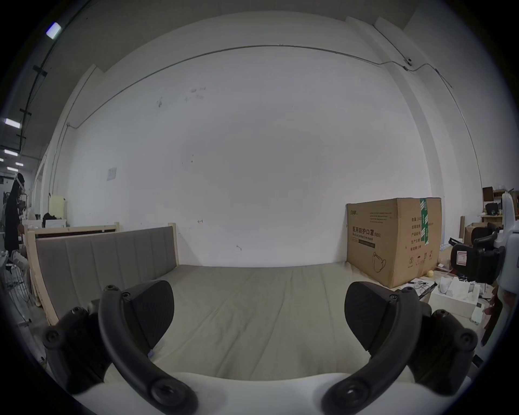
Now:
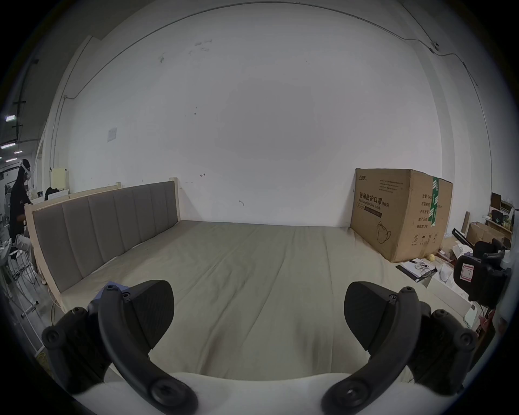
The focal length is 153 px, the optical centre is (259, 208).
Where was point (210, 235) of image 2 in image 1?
[210, 280]
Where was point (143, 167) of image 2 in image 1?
[142, 210]
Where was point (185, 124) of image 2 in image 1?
[182, 171]
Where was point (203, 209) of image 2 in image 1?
[201, 254]
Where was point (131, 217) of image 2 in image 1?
[132, 259]
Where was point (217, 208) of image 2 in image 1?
[215, 253]
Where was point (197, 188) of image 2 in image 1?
[195, 233]
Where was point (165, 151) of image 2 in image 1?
[164, 196]
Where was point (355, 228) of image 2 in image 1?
[352, 261]
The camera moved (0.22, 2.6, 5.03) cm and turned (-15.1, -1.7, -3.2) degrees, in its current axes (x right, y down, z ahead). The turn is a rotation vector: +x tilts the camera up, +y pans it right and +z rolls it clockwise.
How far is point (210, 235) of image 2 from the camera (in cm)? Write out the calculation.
In image 1: (210, 280)
Lens distortion: too large to triangulate
Depth by eye ≈ 96.9 cm
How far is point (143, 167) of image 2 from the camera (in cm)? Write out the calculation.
In image 1: (142, 210)
Lens distortion: too large to triangulate
Depth by eye ≈ 120.1 cm
